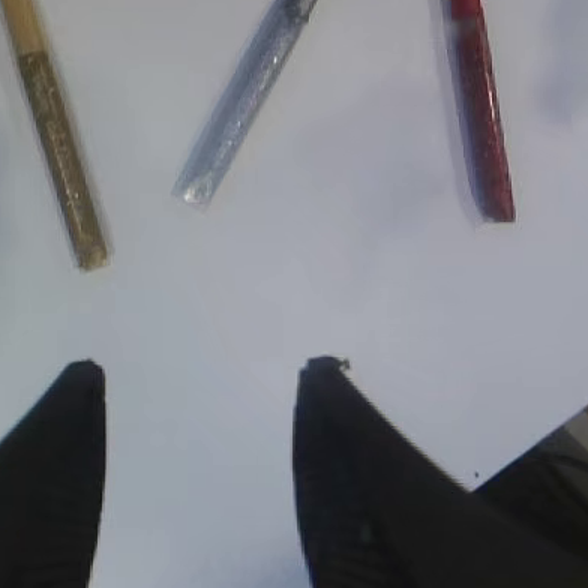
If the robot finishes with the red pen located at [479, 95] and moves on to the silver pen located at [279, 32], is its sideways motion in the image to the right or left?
Left.

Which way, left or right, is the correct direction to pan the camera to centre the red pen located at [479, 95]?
Right.

